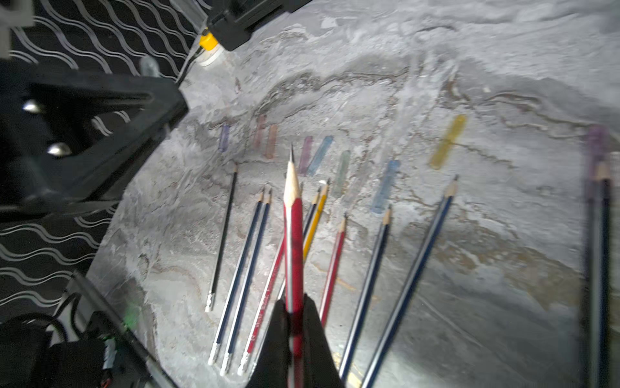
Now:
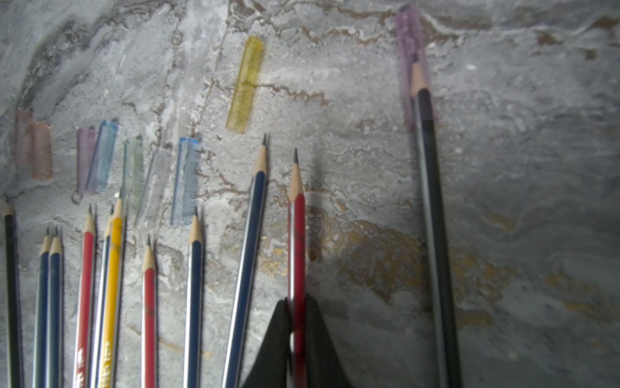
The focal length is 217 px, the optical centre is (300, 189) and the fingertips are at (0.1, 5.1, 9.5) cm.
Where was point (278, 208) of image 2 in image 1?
[457, 222]
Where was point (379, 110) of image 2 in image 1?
[560, 182]
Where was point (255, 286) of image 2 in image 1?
[427, 266]
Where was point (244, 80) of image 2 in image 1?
[444, 138]
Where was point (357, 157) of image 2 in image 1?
[534, 207]
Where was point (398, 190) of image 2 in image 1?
[568, 237]
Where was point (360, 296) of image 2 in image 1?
[521, 297]
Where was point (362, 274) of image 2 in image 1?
[525, 283]
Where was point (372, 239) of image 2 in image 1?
[538, 263]
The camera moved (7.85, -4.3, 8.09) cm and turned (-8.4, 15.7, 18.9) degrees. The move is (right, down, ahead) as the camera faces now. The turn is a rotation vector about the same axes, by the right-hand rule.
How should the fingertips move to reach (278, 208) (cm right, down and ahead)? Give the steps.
Match in image 1: (457, 222)
Lens distortion: small
With the camera's turn undone = (457, 222) rotated by (8.4, -15.7, -18.9) degrees = (378, 151)
Shift in x = 378 − 278 = 100 px
Pixels from centre = 378 − 300 = 78 px
Depth = (focal length × move right − pixels from centre × move ahead) ÷ shift = (217 × 7.85 − 78 × 8.09) ÷ 100 = (1703.45 − 631.02) ÷ 100 = 1072.43 ÷ 100 = 10.7 cm
Right of the camera ≈ -1.0 cm
Down from the camera ≈ 0.8 cm
Offset = (right, down, depth) − fingertips = (-1.0, 0.8, 10.7) − (0.1, 5.1, 9.5) = (-1.1, -4.3, 1.2) cm
Between the fingers? no
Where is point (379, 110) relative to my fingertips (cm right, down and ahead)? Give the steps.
Match in image 1: (560, 182)
Lens distortion: small
With the camera's turn undone = (560, 182) rotated by (8.4, -15.7, -18.9) degrees = (439, 95)
Shift in x = 439 − 379 = 60 px
Pixels from centre = 439 − 300 = 139 px
Depth = (focal length × move right − pixels from centre × move ahead) ÷ shift = (217 × 7.85 − 139 × 8.09) ÷ 60 = (1703.45 − 1124.51) ÷ 60 = 578.94 ÷ 60 = 9.6 cm
Right of the camera ≈ 3.5 cm
Down from the camera ≈ -3.3 cm
Offset = (right, down, depth) − fingertips = (3.5, -3.3, 9.6) − (0.1, 5.1, 9.5) = (3.4, -8.4, 0.1) cm
Between the fingers? no
